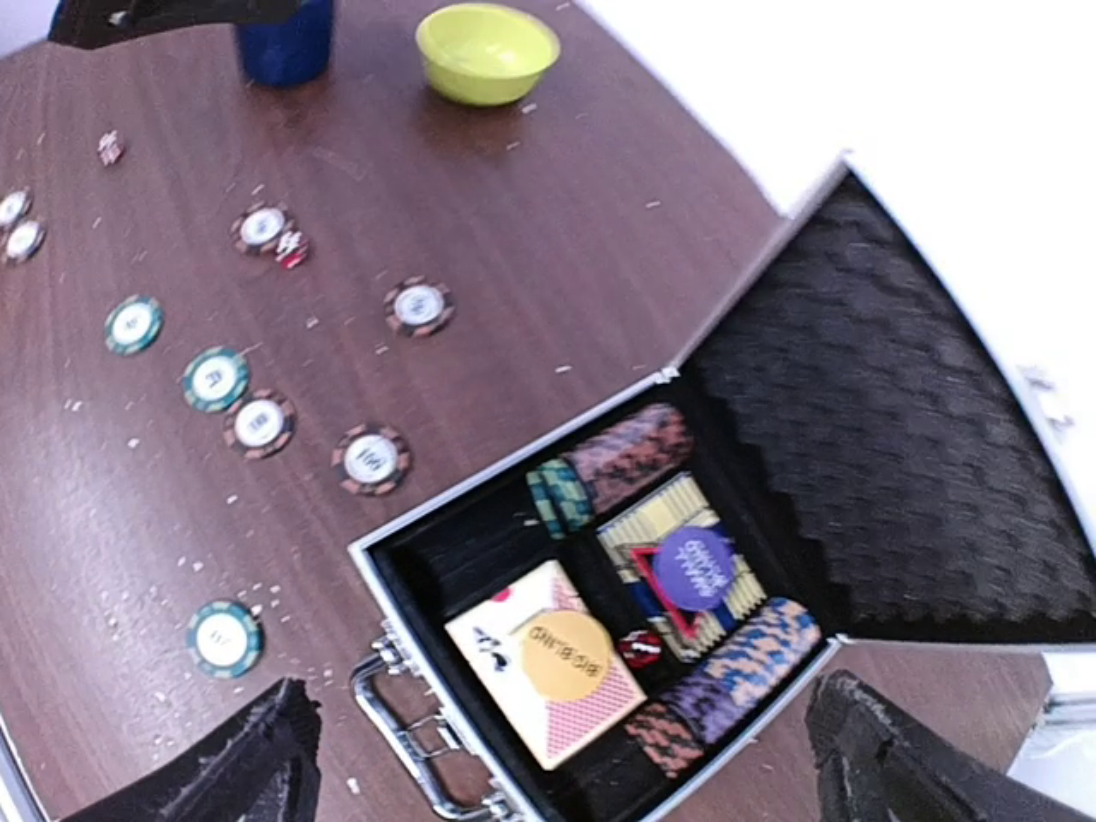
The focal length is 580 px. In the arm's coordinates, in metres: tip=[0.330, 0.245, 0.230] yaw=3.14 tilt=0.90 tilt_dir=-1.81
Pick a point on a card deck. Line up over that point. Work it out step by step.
Card deck: at (567, 728)
Where the gripper would land: (456, 688)
Error right in the picture ≈ 0.056 m
Error up in the picture ≈ -0.021 m
Picture right, in the arm's axes = (cos(yaw), sin(yaw)) = (cos(3.14), sin(3.14)) = (-1.000, 0.002)
Picture up, in the arm's axes = (-sin(yaw), cos(yaw)) = (-0.002, -1.000)
Move = error right × picture right + error up × picture up = 0.056 × (-1.000, 0.002) + (-0.021) × (-0.002, -1.000) = (-0.056, 0.021) m
New position = tip + move = (0.330, 0.245) + (-0.056, 0.021) = (0.274, 0.266) m
Distance to move = √((-0.056)² + 0.021²) = 0.060 m
Lined up already (within 0.02 m)? 0.060 ≥ 0.02, so no
